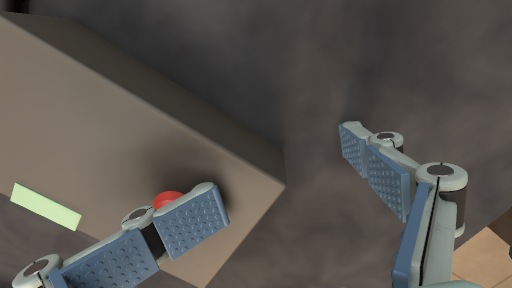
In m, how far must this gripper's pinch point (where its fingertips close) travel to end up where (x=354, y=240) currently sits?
0.113

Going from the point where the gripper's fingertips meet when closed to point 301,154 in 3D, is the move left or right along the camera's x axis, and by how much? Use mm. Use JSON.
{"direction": "right", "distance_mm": 34}

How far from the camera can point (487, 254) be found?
1095mm

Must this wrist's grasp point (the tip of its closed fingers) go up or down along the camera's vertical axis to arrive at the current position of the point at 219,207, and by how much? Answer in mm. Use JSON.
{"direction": "down", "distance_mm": 19}

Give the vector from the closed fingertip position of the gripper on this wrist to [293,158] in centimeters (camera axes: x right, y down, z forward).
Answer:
(2.9, -0.3, 1.2)

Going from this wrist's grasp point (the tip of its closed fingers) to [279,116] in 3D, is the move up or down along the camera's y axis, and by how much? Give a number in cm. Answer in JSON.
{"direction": "up", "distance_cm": 3.3}

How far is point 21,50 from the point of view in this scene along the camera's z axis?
0.114 m

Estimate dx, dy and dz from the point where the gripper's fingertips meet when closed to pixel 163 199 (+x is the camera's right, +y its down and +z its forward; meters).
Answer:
(-0.049, 0.016, -0.034)

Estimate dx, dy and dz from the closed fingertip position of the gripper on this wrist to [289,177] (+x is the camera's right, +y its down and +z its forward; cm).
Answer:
(2.7, 1.1, 1.8)

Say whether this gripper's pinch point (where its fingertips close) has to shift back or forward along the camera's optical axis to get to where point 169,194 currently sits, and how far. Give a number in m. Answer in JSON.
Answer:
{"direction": "back", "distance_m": 0.033}

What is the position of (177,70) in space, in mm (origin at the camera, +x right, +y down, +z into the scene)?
(-51, -48, 163)

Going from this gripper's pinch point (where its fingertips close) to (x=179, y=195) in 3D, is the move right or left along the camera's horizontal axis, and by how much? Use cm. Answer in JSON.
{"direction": "left", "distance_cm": 4.1}

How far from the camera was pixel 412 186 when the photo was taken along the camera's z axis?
0.349 feet

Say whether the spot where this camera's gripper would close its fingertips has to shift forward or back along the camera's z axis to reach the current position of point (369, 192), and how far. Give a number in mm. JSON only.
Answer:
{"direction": "forward", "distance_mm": 19}

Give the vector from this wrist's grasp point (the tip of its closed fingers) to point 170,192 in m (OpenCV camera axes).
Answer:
(-0.046, 0.013, -0.032)

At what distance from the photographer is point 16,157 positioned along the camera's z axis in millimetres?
136

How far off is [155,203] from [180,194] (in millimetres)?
15

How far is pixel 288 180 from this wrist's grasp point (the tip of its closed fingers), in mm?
35
